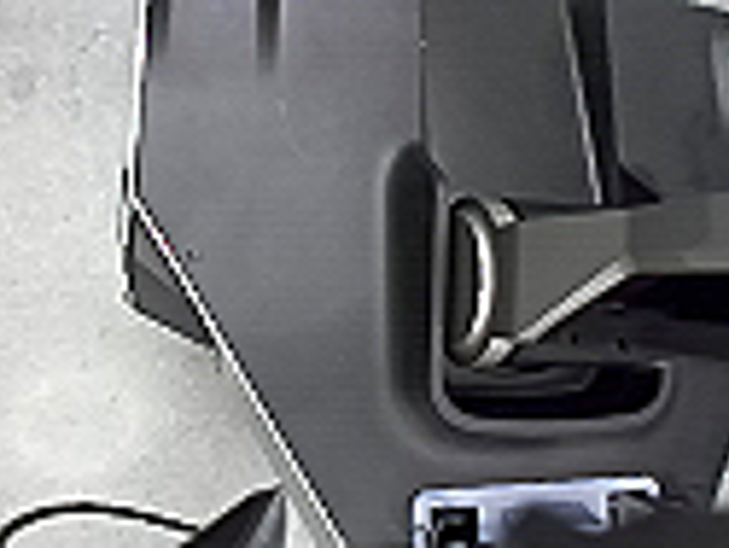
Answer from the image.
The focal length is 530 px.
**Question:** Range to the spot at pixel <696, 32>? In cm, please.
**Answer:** Around 53 cm.

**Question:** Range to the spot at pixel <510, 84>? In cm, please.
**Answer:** Around 52 cm.

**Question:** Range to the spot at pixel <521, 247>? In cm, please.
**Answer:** Around 34 cm.

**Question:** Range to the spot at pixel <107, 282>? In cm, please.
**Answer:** Around 68 cm.

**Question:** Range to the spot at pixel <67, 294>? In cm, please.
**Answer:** Around 67 cm.

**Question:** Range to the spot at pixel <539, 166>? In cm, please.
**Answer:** Around 51 cm.

